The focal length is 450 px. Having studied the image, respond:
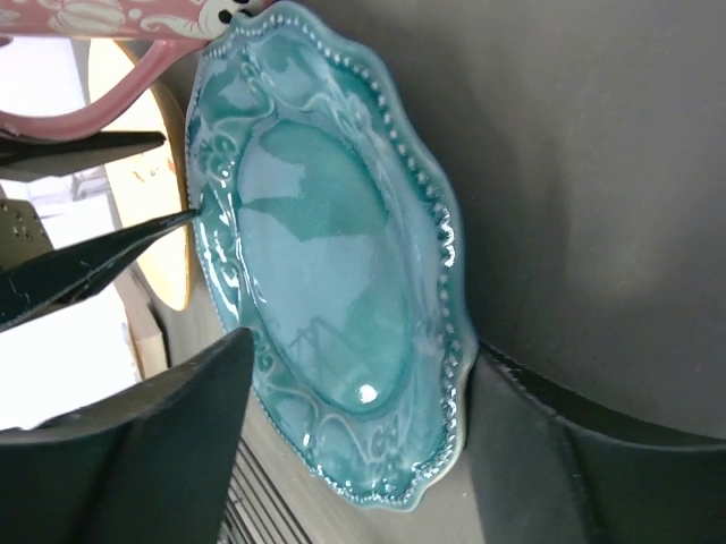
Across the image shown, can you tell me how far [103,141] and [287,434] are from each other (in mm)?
175

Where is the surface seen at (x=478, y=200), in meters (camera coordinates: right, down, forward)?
(0.033, -0.022, 0.128)

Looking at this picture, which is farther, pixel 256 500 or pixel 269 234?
pixel 256 500

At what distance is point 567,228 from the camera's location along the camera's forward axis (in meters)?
0.109

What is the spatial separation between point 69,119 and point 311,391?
0.168 m

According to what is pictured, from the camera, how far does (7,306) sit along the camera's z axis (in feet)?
0.557

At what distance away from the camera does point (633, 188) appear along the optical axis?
0.095 metres

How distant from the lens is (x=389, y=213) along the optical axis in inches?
5.61

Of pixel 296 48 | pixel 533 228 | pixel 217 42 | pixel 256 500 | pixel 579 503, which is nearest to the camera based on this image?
pixel 579 503

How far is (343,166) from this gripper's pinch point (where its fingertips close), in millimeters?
60

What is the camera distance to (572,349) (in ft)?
0.385

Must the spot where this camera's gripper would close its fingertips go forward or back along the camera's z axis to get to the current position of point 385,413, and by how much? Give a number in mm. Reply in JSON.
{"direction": "forward", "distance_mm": 32}

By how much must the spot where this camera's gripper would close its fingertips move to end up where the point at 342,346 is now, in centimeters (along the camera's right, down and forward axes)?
(-0.5, 1.1, 4.7)

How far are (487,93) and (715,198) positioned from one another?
5.7 cm

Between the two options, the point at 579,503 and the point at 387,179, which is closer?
the point at 579,503

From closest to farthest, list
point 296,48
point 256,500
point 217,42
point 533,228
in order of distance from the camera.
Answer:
point 533,228, point 296,48, point 217,42, point 256,500

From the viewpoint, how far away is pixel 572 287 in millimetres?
112

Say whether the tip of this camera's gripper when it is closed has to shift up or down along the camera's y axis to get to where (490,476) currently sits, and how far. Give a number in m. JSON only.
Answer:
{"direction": "down", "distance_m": 0.026}

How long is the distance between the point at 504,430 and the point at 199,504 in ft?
0.219

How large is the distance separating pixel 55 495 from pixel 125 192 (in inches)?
16.29

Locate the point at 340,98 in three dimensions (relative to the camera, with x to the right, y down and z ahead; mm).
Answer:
(-6, -51, 128)

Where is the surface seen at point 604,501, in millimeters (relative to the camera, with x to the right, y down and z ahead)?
(31, 29, 56)

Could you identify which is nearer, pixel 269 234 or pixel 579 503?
pixel 579 503

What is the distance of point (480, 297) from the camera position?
137 millimetres

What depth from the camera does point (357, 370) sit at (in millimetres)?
192

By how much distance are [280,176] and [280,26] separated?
0.066m

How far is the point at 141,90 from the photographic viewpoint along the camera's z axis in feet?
0.616
